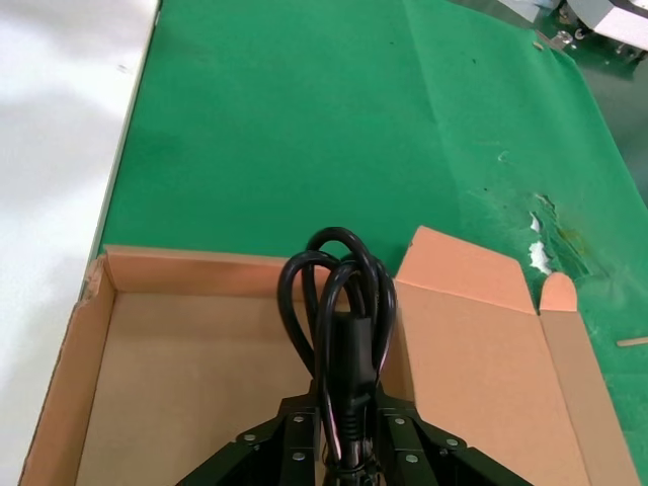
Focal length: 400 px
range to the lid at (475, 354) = 28 centimeters
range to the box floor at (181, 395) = 24 centimeters
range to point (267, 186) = 33 centimeters
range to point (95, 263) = 23 centimeters
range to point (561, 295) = 37 centimeters
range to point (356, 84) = 43 centimeters
